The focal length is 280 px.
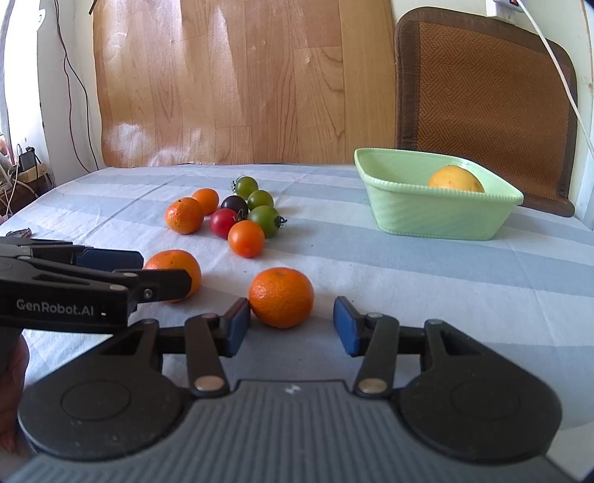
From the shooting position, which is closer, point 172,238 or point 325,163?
point 172,238

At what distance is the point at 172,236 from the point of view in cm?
26.1

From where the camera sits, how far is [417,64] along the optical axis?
13.40 inches

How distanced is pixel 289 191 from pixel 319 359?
254 millimetres

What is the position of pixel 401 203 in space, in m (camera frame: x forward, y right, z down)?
(0.218, 0.092, -0.031)

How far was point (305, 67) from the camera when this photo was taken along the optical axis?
0.42 metres

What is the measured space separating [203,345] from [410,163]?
0.36 meters

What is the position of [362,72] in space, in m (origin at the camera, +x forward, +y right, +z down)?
(0.393, 0.119, -0.281)

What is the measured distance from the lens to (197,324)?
8.8cm

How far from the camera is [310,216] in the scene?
286 millimetres

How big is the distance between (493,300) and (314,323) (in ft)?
0.43

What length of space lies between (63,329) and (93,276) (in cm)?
2.9

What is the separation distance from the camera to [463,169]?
0.22 m

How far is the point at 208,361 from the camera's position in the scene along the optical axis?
0.07 meters

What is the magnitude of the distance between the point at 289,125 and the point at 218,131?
0.15m

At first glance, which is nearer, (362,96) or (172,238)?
(172,238)

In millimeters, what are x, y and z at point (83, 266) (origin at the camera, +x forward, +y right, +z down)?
(158, -151, 19)

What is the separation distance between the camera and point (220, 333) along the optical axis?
95 millimetres

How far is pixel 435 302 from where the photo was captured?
0.542 feet

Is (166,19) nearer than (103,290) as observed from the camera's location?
No

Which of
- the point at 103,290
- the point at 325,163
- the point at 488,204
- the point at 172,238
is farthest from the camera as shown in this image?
the point at 325,163

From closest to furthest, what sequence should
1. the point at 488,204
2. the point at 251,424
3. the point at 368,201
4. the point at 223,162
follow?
the point at 251,424 → the point at 488,204 → the point at 368,201 → the point at 223,162

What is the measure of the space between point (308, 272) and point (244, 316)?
0.275ft
